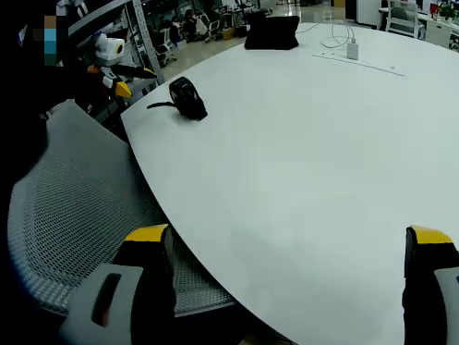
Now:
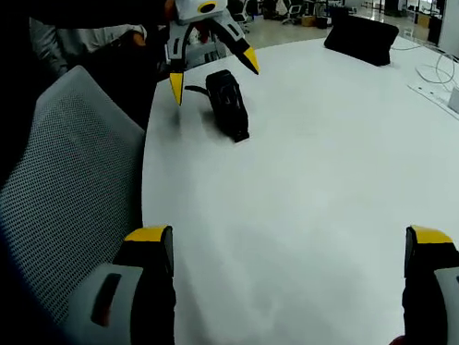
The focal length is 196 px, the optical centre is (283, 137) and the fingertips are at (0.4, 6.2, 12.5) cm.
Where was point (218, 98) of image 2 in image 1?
[181, 93]
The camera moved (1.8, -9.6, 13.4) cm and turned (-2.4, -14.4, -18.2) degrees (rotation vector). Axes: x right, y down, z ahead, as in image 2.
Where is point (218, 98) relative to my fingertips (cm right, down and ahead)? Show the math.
Match in image 1: (181, 93)
Lens distortion: too large to triangulate
Depth: about 26.3 cm
Right of the camera: about -9.2 cm
Down from the camera: about -5.5 cm
From the fingertips = (right, down, depth) - fingertips = (-9.2, -5.5, 26.3) - (0.4, 6.2, 12.5) = (-9.6, -11.7, 13.8) cm
Is that point where the fingertips would close? no
